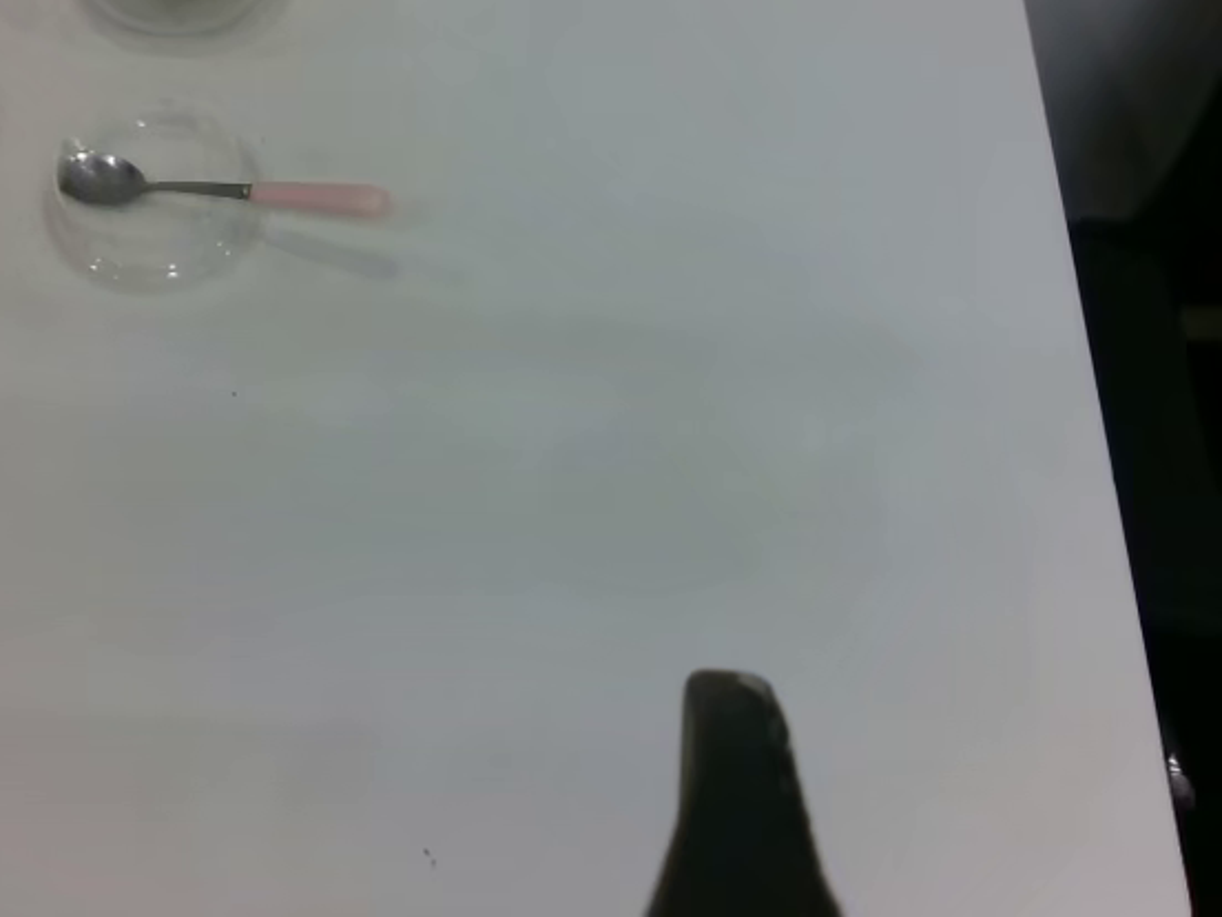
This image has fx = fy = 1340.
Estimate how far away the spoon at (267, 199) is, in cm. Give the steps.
Actual size ≈ 13.4 cm
Endpoints: (57, 174), (382, 214)
Size in the image = √((382 - 57)² + (214 - 174)²) = 327 px
Depth = focal length · actual size / size in the image = 1340 · 13.4 / 327 = 54.9 cm
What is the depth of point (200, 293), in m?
0.543
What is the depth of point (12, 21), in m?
0.606
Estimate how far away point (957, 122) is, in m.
0.603
